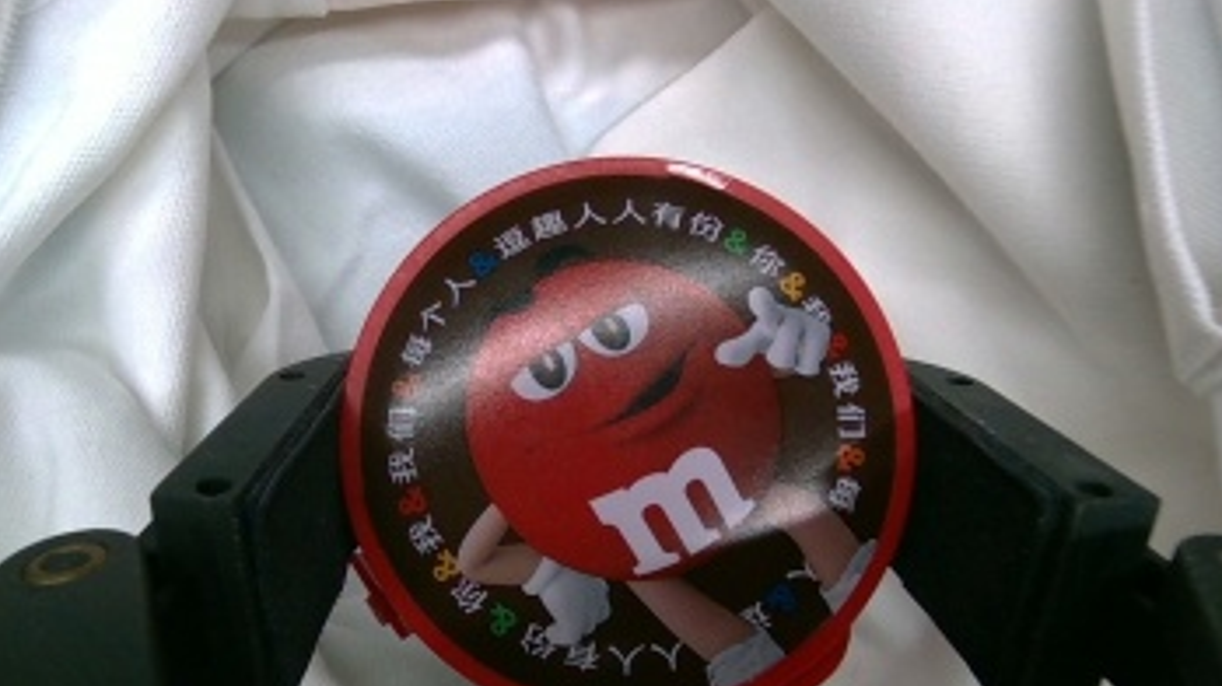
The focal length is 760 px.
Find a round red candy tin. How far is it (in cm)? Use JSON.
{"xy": [625, 421], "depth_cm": 8.6}
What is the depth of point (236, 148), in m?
0.17
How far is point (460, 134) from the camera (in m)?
0.17
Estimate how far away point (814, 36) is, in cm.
15.0
